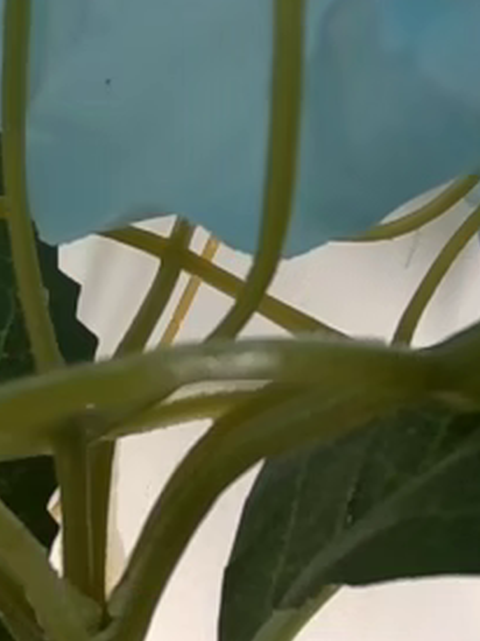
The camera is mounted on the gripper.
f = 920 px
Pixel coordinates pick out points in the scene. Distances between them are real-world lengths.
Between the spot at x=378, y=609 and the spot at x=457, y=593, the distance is 34 millimetres.
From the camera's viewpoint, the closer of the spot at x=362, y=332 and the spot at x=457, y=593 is the spot at x=362, y=332.
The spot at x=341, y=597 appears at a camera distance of 333 millimetres.
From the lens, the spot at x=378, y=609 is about 344 millimetres away.
